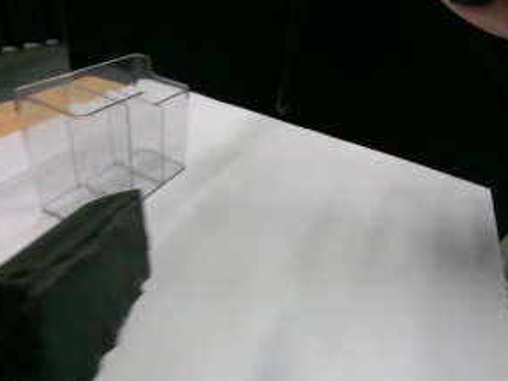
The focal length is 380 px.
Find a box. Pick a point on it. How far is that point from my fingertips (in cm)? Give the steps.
Where the fingertips would meet: at (325, 219), depth ~ 11.4 cm
Box: at (99, 131), depth ~ 26.5 cm
Ahead = object depth - fingertip depth = 26.5 - 11.4 = 15.1 cm
Right of the fingertips ~ -14.4 cm
Down from the fingertips ~ -5.1 cm
Total distance = sqrt(ahead**2 + right**2 + down**2) = sqrt(15.1**2 + (-14.4)**2 + (-5.1)**2) = 21.5 cm
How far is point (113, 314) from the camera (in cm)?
7.5
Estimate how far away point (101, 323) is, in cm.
7.1
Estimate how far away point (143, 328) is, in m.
0.24
